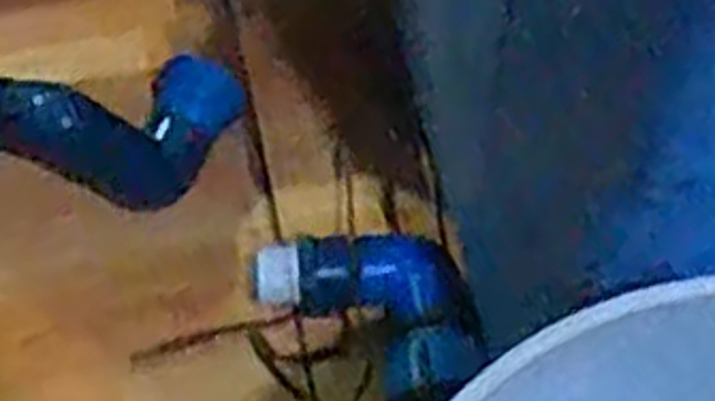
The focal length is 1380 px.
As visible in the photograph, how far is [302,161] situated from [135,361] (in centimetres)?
15.0

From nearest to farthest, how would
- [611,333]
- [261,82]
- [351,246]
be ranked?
[611,333] → [351,246] → [261,82]

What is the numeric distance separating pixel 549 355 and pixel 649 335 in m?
0.03

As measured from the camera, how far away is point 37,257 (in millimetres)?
793

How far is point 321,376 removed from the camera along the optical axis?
2.509 feet

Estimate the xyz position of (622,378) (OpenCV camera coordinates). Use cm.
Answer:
(8.4, 5.7, 44.3)

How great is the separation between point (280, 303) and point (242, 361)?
3.8cm

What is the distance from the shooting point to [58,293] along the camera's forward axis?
0.79 metres

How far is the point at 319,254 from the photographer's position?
29.58 inches

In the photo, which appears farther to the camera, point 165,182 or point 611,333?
point 165,182

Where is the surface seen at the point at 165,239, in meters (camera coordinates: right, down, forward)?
(-0.110, 0.023, 0.792)

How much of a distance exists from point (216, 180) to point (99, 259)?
0.266ft

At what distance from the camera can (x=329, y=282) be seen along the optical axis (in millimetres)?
755

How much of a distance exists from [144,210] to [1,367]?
4.74 inches

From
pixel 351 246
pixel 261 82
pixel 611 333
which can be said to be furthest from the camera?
pixel 261 82

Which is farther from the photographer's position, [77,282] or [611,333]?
[77,282]

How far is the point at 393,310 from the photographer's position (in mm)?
759

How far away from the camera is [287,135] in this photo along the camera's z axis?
811 mm

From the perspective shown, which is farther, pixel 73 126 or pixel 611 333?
pixel 73 126

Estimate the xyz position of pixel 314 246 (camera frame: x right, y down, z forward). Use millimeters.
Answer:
(-23, 25, 753)

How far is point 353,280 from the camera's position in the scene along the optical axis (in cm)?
75.5

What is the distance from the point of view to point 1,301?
30.95 inches

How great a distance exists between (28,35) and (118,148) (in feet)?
0.37
